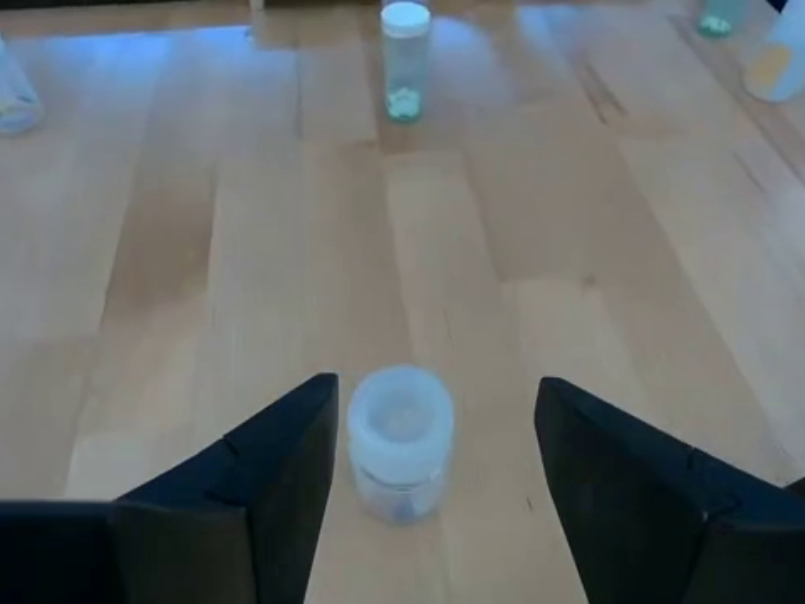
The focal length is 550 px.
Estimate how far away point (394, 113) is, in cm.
33.8
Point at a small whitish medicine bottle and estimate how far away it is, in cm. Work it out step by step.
Pixel: (403, 401)
Edge pixels: (349, 444), (451, 444)
Size in the image = 451 - 349 = 102 px
Real size: about 3.1 cm
Distance = focal length * real size / size in the image = 550 * 3.1 / 102 = 16.7 cm
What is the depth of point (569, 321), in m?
0.25
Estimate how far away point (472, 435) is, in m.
0.22
